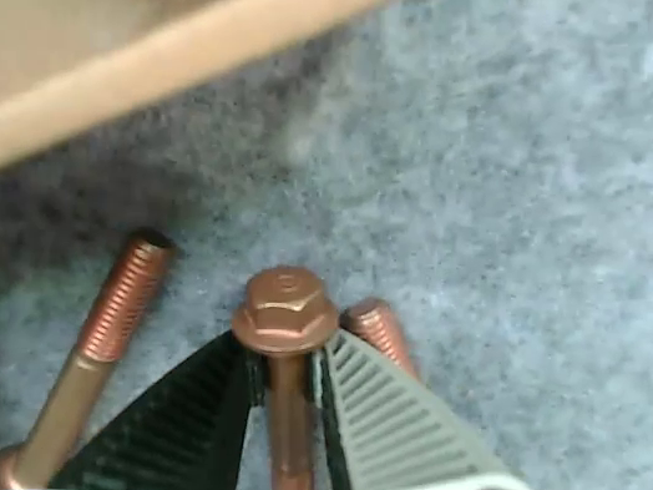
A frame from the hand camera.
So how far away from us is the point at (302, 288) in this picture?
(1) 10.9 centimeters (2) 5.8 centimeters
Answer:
1
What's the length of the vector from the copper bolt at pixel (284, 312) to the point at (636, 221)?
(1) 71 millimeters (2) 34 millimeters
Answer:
1
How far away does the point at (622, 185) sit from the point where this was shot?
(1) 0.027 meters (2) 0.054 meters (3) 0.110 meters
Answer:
3
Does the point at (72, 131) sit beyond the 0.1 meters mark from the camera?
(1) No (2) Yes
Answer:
1
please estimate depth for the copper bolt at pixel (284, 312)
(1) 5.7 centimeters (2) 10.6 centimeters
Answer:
2
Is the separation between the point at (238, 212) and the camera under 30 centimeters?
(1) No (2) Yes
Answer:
2
